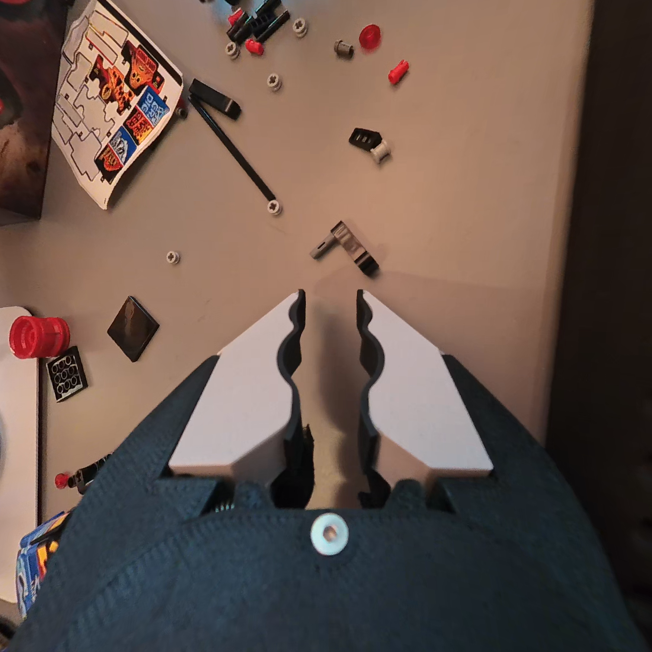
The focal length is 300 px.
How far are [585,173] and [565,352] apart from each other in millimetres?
71

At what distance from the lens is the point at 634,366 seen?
0.332 feet

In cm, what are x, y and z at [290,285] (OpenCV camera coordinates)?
(-2.0, -2.3, 16.8)

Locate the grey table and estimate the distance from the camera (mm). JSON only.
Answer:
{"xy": [458, 200], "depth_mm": 140}

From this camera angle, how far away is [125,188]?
21.3 cm

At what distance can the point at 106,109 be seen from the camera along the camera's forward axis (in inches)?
8.67

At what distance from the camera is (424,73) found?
0.481 ft

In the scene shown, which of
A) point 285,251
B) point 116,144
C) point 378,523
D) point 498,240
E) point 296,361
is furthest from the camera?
point 116,144

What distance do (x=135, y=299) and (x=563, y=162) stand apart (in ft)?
0.817

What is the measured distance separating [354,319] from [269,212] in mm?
80

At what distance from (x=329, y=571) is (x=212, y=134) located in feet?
0.737

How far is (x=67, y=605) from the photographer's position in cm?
4.6

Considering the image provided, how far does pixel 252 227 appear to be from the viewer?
178mm

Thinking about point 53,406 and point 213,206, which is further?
point 53,406

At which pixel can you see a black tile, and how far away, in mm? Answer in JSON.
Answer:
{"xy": [133, 328], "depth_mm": 204}

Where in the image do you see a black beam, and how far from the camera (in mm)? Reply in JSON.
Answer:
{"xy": [214, 98], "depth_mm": 181}

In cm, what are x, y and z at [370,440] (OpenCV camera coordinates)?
(1.1, 2.7, 7.1)

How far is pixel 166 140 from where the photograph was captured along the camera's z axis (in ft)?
0.663

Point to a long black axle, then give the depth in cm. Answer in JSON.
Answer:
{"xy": [230, 146], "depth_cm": 18.0}

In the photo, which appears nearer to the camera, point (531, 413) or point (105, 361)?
point (531, 413)

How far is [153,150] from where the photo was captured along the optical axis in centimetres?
20.6

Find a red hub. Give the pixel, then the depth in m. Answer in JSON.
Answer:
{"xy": [38, 336], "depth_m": 0.211}
